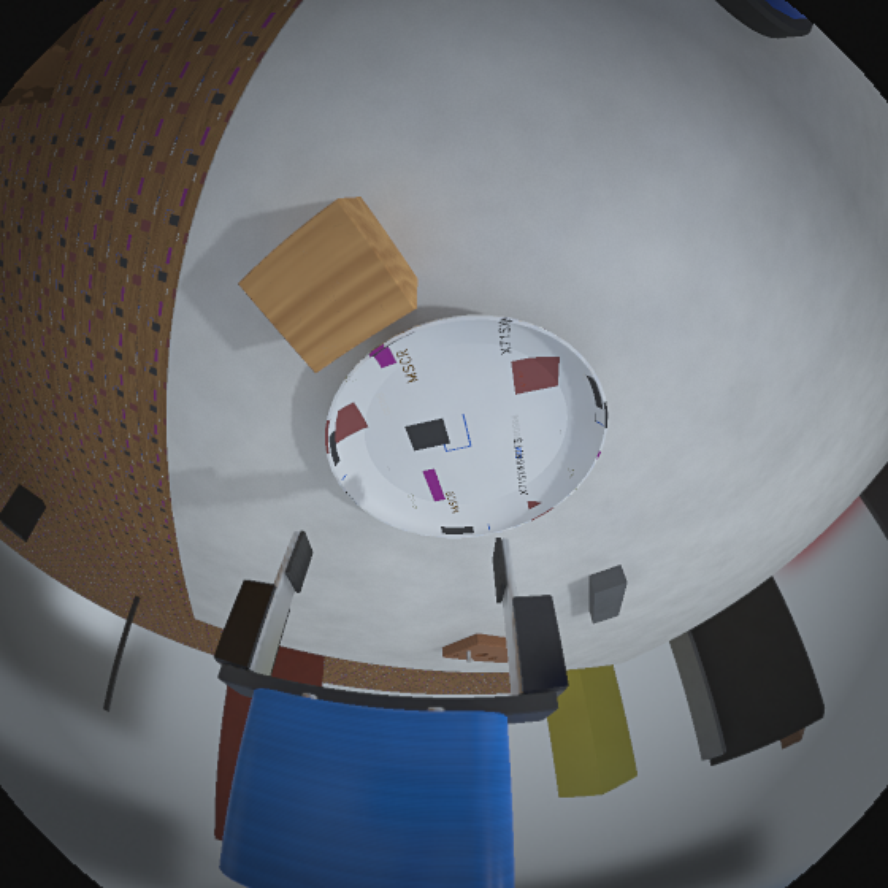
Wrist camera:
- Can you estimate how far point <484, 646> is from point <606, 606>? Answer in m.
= 0.155
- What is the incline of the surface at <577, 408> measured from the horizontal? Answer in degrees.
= 26
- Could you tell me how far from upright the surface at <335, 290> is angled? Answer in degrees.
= 90
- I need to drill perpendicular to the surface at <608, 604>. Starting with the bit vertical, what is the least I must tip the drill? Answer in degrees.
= 0
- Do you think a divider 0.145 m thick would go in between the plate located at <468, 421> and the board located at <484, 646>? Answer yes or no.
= yes
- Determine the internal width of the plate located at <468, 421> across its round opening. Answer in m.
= 0.131
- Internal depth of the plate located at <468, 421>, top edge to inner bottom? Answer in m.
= 0.013
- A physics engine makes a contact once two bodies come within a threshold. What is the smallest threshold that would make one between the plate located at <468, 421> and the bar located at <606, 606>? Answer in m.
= 0.151
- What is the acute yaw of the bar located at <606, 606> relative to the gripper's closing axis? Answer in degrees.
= 70
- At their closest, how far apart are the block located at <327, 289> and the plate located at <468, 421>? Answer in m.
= 0.010
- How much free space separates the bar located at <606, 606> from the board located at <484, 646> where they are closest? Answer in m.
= 0.107
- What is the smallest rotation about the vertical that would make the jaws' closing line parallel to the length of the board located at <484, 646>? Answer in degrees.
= 38
